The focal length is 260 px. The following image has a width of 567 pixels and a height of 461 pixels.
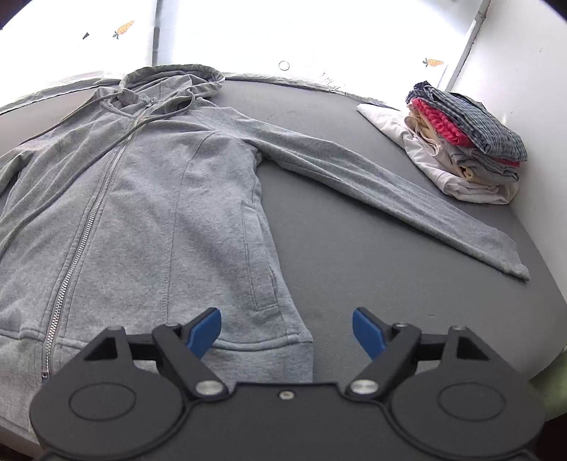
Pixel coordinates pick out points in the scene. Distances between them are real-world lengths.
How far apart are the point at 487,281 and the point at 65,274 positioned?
494mm

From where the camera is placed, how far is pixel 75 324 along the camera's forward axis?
14.7cm

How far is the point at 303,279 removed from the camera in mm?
235

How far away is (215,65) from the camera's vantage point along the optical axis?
20.81 inches

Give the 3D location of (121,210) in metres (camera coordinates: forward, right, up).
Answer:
(0.225, -0.169, 0.036)

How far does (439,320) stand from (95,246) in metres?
0.347

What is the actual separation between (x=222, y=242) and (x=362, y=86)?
67.6cm

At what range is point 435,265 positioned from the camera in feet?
0.943

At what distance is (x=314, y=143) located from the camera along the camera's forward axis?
0.366 metres

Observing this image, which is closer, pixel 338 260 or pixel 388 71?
pixel 338 260

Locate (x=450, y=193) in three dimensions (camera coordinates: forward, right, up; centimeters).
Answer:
(40.3, 28.9, 9.4)

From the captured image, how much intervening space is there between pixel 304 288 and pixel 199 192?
14.5cm

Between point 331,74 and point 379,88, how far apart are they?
0.495ft

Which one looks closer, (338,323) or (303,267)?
(338,323)

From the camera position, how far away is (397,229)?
1.025 ft

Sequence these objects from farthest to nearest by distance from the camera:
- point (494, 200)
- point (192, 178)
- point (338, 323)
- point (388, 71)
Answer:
point (388, 71), point (494, 200), point (192, 178), point (338, 323)

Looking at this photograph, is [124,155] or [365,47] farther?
[365,47]

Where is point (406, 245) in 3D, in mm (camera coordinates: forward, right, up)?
(296, 141, 0)

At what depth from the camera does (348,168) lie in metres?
0.363

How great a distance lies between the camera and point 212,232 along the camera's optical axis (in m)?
0.223

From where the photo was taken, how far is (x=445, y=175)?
1.303ft

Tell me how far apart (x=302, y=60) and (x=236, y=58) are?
173 millimetres

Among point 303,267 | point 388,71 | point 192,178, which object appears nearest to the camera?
point 303,267
